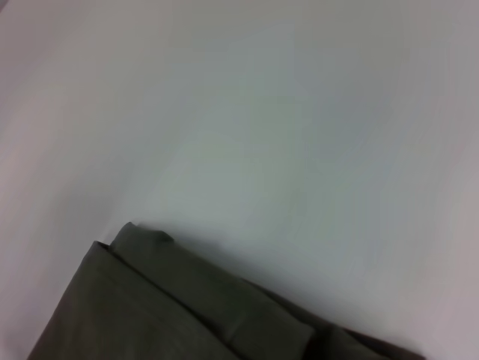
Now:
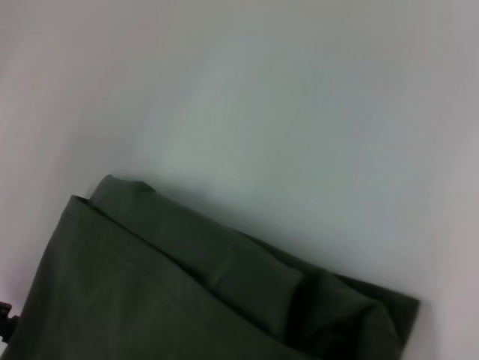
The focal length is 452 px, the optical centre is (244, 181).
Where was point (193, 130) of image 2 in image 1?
[213, 184]
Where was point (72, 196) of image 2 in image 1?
[95, 242]
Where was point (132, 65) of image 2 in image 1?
[156, 117]
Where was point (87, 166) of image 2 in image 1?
[109, 212]
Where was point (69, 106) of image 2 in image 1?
[93, 152]
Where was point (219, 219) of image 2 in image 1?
[236, 273]
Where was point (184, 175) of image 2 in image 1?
[203, 227]
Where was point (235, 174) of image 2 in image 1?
[252, 229]
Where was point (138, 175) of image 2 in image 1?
[158, 224]
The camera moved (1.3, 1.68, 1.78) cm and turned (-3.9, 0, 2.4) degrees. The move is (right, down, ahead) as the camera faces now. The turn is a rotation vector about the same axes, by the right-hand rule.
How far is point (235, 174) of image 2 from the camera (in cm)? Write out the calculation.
In image 1: (252, 229)
Lens distortion: small
With the camera's turn undone = (252, 229) rotated by (3.9, 0, -2.4) degrees = (253, 198)
Shift in y = 198 - 174 = 24 px
Pixels from centre = 198 - 181 = 17 px
Depth = (focal length * move down - pixels from centre * move ahead) / shift = (452 * 1.68 - 17 * 1.78) / 24 = (759.36 - 30.26) / 24 = 729.1 / 24 = 30.4 cm
